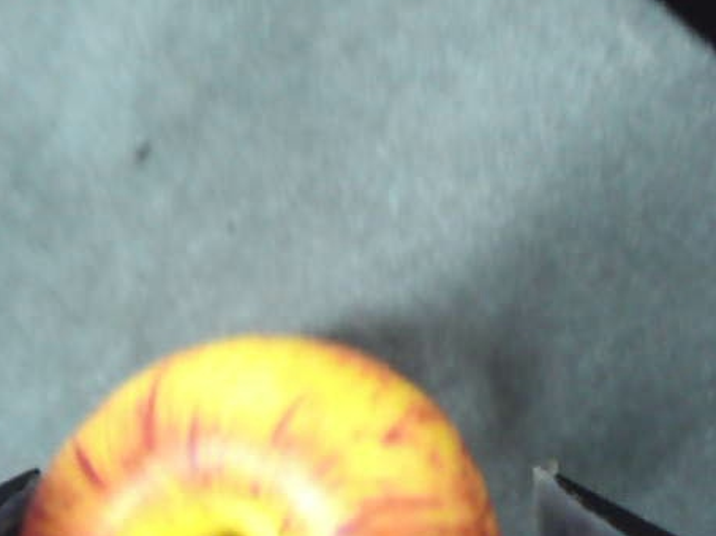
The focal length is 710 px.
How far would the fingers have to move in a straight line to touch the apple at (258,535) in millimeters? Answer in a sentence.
Distance is 44mm.
